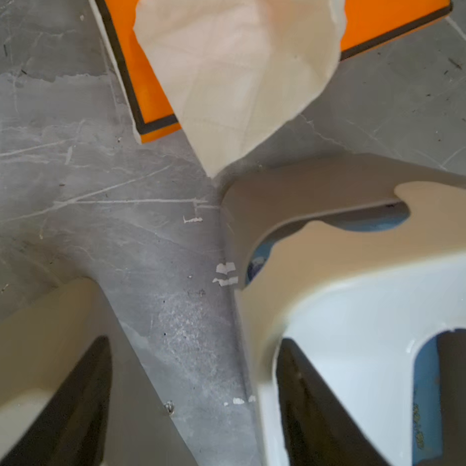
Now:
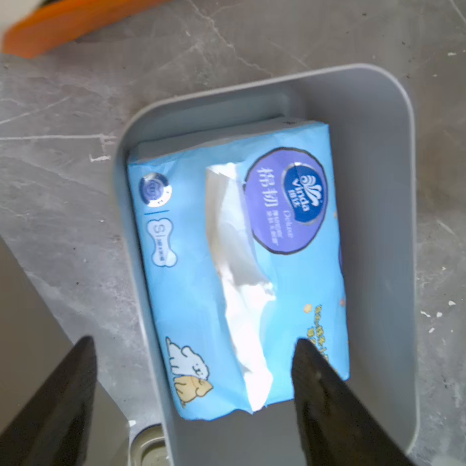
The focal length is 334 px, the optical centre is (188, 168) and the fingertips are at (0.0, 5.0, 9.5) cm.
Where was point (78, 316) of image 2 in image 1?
[163, 366]
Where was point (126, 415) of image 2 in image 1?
[200, 465]
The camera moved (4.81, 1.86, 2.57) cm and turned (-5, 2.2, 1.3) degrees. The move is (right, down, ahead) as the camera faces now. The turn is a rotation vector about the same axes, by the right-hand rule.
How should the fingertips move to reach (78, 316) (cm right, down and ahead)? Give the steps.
Match in image 1: (163, 366)
Lens distortion: small
With the camera's turn undone = (163, 366) rotated by (5, -2.2, -1.3) degrees = (155, 330)
Parallax in x = 155 - 78 = 77 px
Pixels from centre = 155 - 188 = -33 px
Depth = (focal length * move right - pixels from centre * move ahead) / parallax = (334 * 4.81 - (-33) * 2.57) / 77 = (1606.54 - (-84.81)) / 77 = 1691.35 / 77 = 22.0 cm
Right of the camera ≈ -7.2 cm
Down from the camera ≈ 9.1 cm
From the fingertips = (right, down, depth) - fingertips = (-7.2, 9.1, 22.0) - (0.0, 5.0, 9.5) = (-7.2, 4.1, 12.5) cm
Is that point where the fingertips would close? no
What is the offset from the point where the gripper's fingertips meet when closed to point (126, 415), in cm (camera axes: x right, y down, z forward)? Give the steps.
Match in image 1: (200, 465)
Lens distortion: small
With the camera's turn undone = (200, 465) rotated by (5, -2.2, -1.3) degrees = (193, 416)
Parallax in x = 193 - 126 = 67 px
Pixels from centre = 193 - 188 = 5 px
Depth = (focal length * move right - pixels from centre * move ahead) / parallax = (334 * 4.81 - 5 * 2.57) / 67 = (1606.54 - 12.85) / 67 = 1593.69 / 67 = 23.8 cm
Right of the camera ≈ -4.5 cm
Down from the camera ≈ 16.5 cm
From the fingertips = (right, down, depth) - fingertips = (-4.5, 16.5, 23.8) - (0.0, 5.0, 9.5) = (-4.5, 11.5, 14.3) cm
Is that point where the fingertips would close? no
